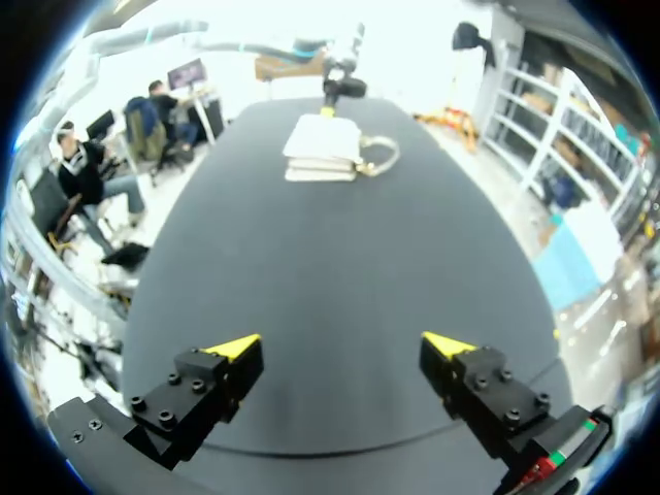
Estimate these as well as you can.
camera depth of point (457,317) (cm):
24.7
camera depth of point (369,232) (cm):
32.3
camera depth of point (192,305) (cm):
23.4
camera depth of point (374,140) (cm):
51.7
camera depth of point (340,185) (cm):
38.9
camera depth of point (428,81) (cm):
206.3
